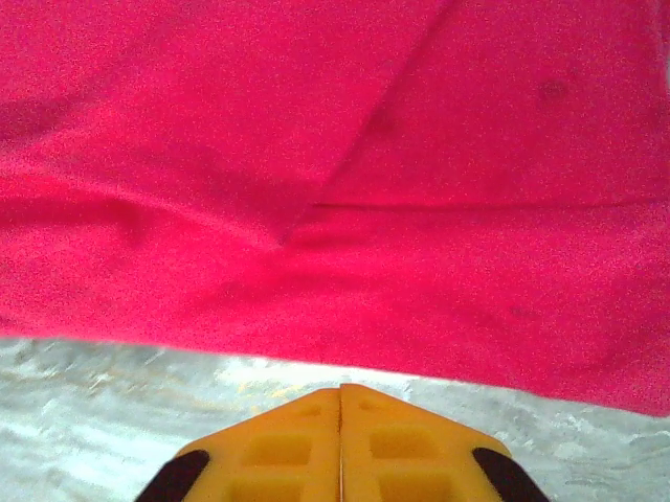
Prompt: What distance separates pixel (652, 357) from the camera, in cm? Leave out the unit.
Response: 14.1

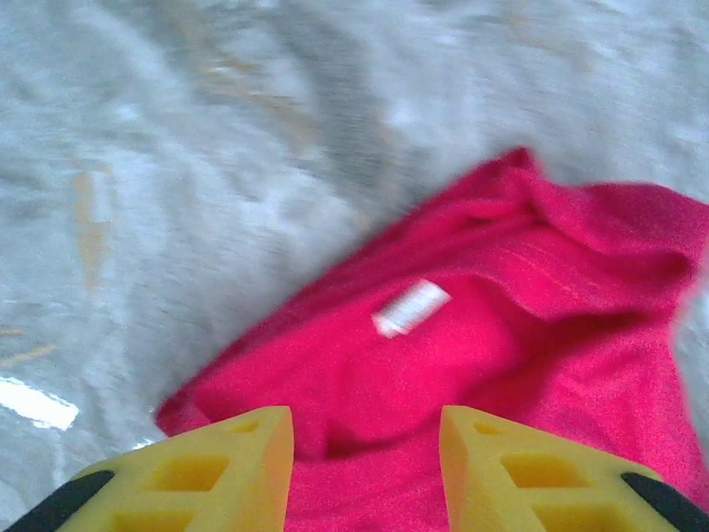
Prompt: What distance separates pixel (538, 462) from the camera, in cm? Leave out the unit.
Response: 7.1

